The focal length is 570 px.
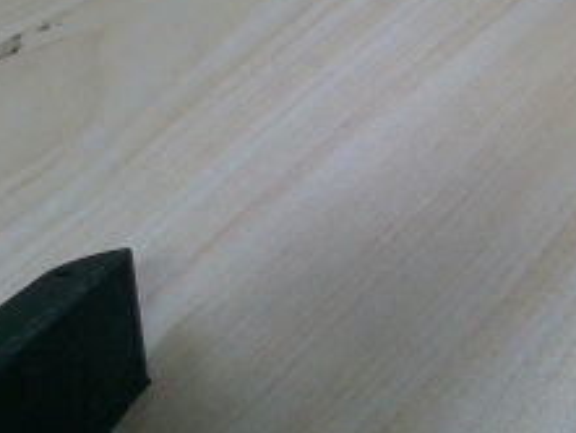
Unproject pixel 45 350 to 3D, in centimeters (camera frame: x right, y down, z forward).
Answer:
(-2.7, 1.5, 6.7)

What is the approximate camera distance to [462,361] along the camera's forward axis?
0.10 meters

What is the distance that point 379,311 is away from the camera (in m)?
0.10

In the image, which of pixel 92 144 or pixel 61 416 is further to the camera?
pixel 92 144

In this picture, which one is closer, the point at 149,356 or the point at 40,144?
the point at 149,356

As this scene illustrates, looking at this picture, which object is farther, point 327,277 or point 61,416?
point 327,277

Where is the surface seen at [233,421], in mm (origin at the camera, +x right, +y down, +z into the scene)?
(-9, 34, 96)

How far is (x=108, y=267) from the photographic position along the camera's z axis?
3.14 inches

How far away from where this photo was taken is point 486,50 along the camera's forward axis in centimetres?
12.8

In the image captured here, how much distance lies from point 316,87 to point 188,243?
4.5cm

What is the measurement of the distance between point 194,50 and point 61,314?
8.4 cm

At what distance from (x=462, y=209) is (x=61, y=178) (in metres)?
0.08

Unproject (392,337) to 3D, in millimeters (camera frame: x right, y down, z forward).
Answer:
(19, 22, 99)

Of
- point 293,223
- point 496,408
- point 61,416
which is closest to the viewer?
point 61,416

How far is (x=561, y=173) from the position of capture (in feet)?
0.36

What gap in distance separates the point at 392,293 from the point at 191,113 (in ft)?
0.20

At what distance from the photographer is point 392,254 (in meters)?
0.11

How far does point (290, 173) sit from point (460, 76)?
0.148 feet

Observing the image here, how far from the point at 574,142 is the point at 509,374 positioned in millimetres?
53

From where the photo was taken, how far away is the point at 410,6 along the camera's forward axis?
13.7 cm

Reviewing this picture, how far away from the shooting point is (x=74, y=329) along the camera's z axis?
0.237ft

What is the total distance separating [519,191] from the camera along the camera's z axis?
110mm

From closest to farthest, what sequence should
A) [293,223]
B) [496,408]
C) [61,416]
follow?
[61,416] < [496,408] < [293,223]
